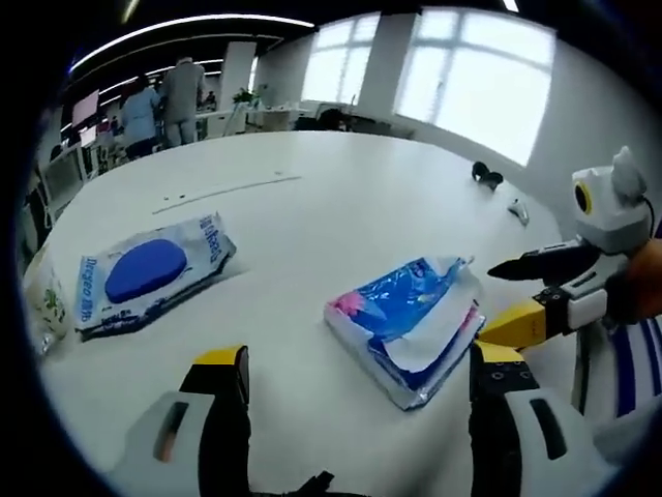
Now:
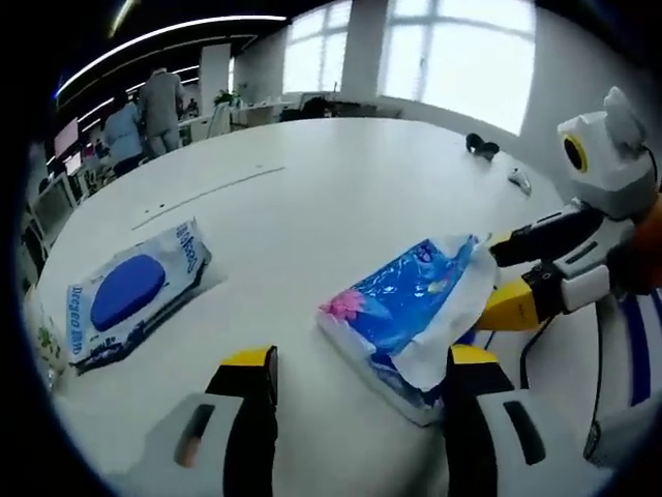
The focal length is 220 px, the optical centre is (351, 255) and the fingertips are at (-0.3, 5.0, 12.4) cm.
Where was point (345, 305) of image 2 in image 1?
[349, 304]
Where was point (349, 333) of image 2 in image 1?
[351, 327]
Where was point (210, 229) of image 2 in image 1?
[231, 224]
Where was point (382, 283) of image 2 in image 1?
[380, 290]
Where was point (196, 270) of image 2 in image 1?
[219, 260]
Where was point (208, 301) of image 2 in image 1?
[227, 289]
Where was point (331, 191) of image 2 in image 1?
[342, 205]
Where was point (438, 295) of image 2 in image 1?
[425, 304]
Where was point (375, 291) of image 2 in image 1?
[374, 296]
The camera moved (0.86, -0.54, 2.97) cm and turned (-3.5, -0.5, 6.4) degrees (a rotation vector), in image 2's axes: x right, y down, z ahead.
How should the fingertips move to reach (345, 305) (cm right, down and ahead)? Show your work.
Match in image 1: (349, 304)
Lens distortion: small
With the camera's turn undone = (349, 304) rotated by (3.5, 0.5, -6.4) degrees = (356, 290)
Shift in y = 290 - 305 = -15 px
Pixels from centre = 290 - 255 = 35 px
Depth = (focal length · move down - pixels from centre · move ahead) / shift = (220 · (-0.54) - 35 · 2.97) / (-15) = (-118.8 - 103.95) / (-15) = -222.75 / (-15) = 14.8 cm
Right of the camera = (x - centre x) · depth / focal length = (345 - 351) · 14.8 / 220 = -0.4 cm
Down from the camera = (y - centre y) · depth / focal length = (305 - 255) · 14.8 / 220 = 3.4 cm
From the fingertips = (right, down, depth) - fingertips = (-0.4, 3.4, 14.8) - (-0.3, 5.0, 12.4) = (-0.1, -1.6, 2.4) cm
If I closed now, would that point be between the fingertips? no
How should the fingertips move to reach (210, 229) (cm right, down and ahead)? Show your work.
Match in image 1: (231, 224)
Lens distortion: too large to triangulate
Estimated depth ≈ 21.7 cm
Right of the camera ≈ -16.5 cm
Down from the camera ≈ -3.1 cm
From the fingertips = (right, down, depth) - fingertips = (-16.5, -3.1, 21.7) - (-0.3, 5.0, 12.4) = (-16.2, -8.1, 9.3) cm
If I closed now, would that point be between the fingertips? no
